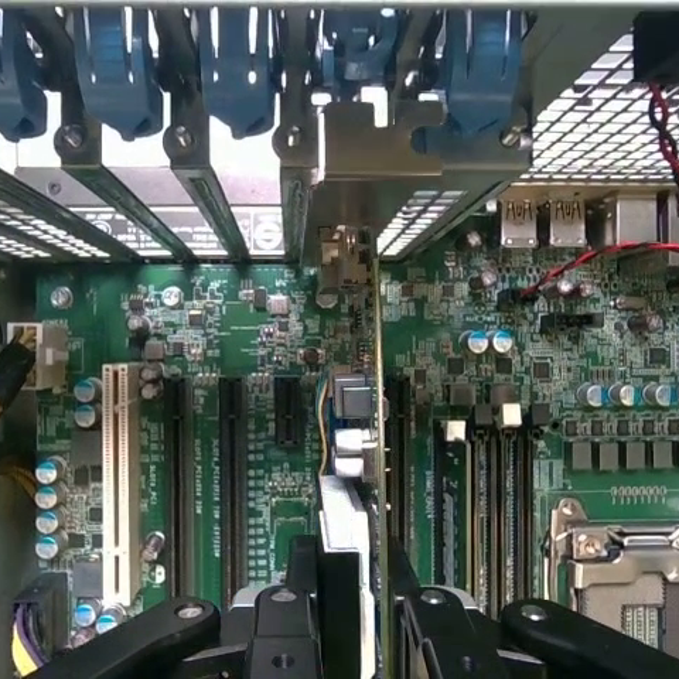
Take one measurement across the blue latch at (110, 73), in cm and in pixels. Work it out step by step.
Physical size ≈ 1.2 cm
Opposite edges: (78, 79), (155, 65)
Size in pixels = sqrt((155 - 78)^2 + (79 - 65)^2) = 78 px
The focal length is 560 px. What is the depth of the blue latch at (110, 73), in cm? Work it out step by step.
Depth = focal length * physical size / size in pixels = 560 * 1.2 / 78 = 8.6 cm
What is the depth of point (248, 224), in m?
0.214
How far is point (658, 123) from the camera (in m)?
0.099
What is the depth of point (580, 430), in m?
0.214
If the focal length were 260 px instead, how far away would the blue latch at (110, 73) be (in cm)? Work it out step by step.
Depth = focal length * physical size / size in pixels = 260 * 1.2 / 78 = 4.0 cm
